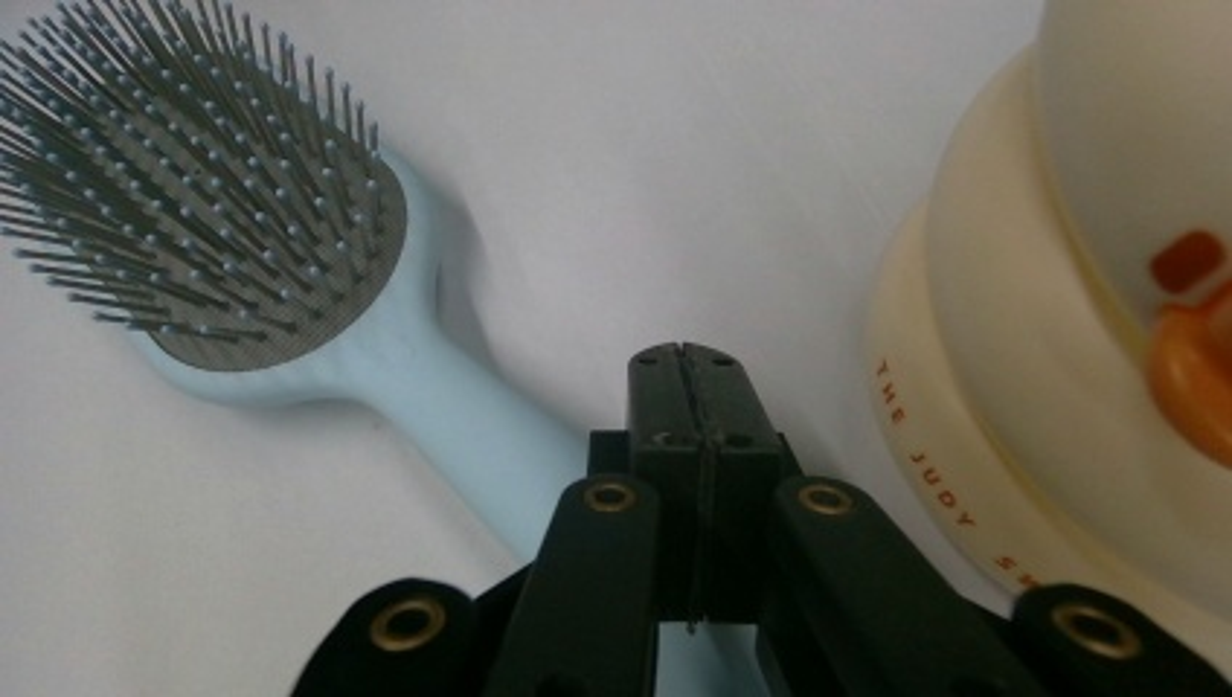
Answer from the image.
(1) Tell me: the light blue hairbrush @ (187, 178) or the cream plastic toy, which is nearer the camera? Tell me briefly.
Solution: The closer one is the cream plastic toy.
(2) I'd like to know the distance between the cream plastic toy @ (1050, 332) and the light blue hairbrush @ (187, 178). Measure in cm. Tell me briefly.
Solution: 15.6 centimetres or so.
